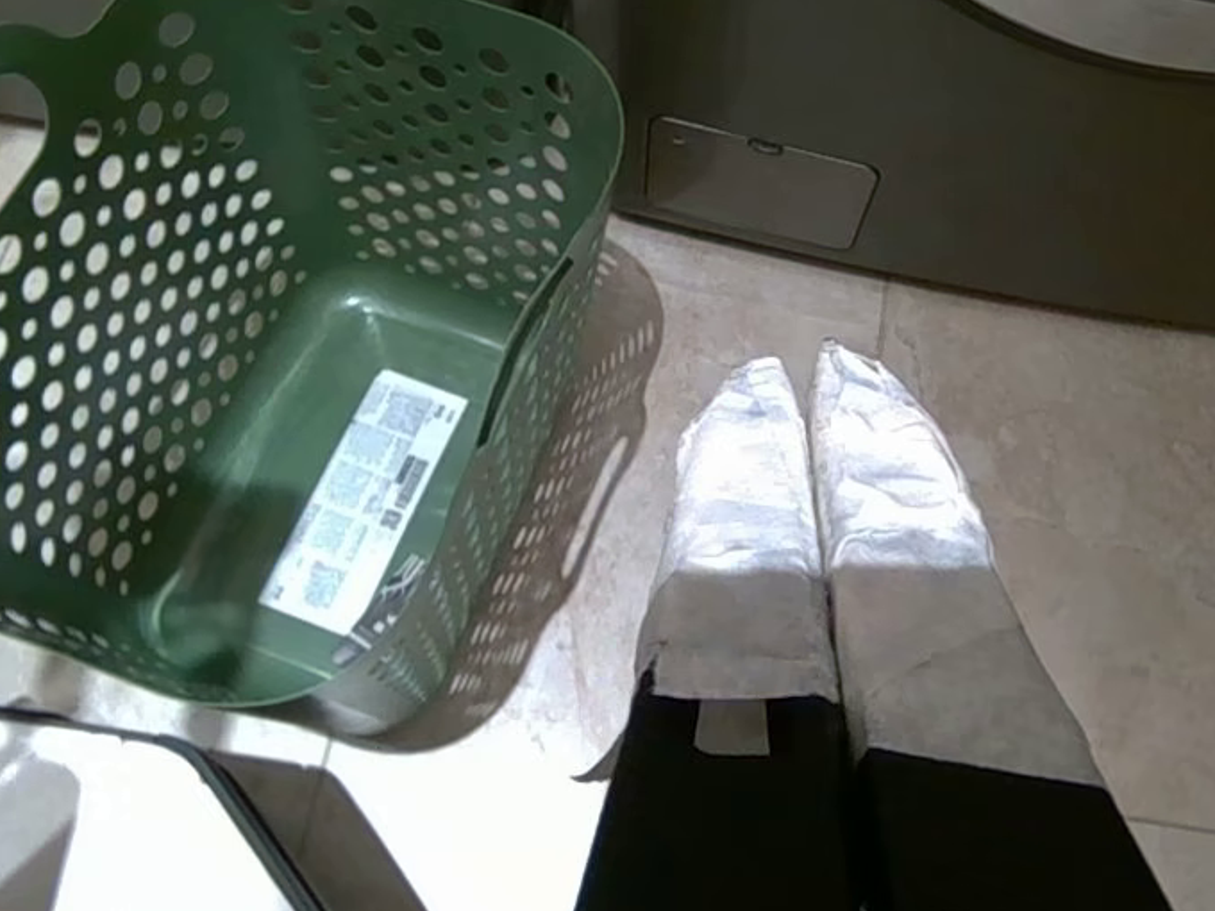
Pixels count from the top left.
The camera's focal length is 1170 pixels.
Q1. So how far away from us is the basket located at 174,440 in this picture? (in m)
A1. ~0.777 meters

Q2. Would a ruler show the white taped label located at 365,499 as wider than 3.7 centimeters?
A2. yes

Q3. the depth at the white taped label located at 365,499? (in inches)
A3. ~33.0 inches

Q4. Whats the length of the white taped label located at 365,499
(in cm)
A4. ~19.1 centimeters

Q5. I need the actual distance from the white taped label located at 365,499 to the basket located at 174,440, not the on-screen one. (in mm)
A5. ~133 millimeters

